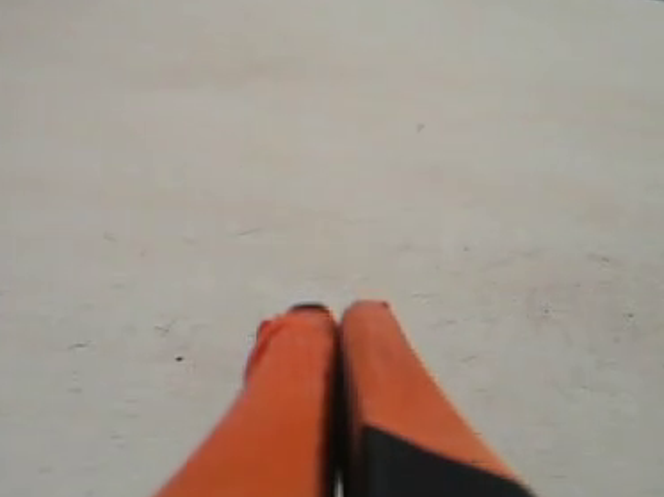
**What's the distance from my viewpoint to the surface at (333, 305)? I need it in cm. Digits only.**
36.4

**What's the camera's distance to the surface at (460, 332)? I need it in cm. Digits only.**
36.6

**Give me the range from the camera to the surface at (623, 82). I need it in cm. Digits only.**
55.2

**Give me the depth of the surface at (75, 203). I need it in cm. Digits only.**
38.4

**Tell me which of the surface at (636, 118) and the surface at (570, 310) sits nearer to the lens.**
surface at (570, 310)

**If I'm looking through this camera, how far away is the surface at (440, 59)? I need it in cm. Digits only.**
53.4

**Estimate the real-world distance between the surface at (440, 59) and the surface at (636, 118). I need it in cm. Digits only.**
12.1

